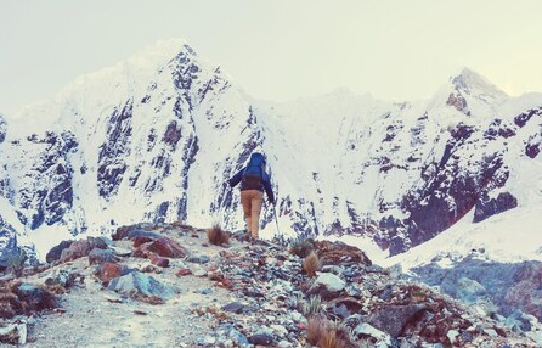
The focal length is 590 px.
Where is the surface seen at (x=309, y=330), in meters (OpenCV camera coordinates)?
(0.66, 2.71, 10.14)

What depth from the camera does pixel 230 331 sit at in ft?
30.9

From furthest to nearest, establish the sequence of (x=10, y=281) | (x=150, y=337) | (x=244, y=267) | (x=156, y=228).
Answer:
1. (x=156, y=228)
2. (x=244, y=267)
3. (x=10, y=281)
4. (x=150, y=337)

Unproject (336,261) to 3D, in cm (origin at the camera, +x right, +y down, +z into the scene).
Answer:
(184, 248, 1671)

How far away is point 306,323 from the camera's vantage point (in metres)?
10.9

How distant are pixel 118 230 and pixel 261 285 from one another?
8518mm

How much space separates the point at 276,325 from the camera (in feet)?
33.9

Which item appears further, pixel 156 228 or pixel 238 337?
pixel 156 228

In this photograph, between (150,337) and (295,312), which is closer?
(150,337)

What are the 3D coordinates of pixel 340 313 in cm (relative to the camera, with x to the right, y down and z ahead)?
(147, 295, 1243)

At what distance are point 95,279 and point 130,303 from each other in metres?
1.89

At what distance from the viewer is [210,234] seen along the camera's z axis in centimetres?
1838

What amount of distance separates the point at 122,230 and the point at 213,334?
38.0 ft

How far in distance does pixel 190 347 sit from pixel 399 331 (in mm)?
4912

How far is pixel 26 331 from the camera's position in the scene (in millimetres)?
8367

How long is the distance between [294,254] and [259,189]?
2883 mm

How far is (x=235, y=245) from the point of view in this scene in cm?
1822

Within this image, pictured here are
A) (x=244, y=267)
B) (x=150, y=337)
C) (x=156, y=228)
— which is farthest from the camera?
(x=156, y=228)

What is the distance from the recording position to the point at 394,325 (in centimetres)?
1185

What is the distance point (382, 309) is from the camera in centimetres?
1225

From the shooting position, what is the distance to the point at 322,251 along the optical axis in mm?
17369

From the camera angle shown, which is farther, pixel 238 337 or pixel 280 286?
pixel 280 286

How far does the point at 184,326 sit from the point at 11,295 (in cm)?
291
